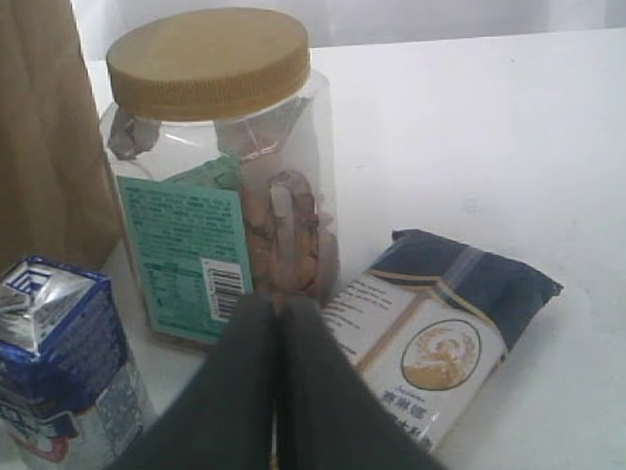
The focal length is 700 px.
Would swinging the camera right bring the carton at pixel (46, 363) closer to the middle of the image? No
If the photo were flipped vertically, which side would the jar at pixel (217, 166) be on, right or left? Left
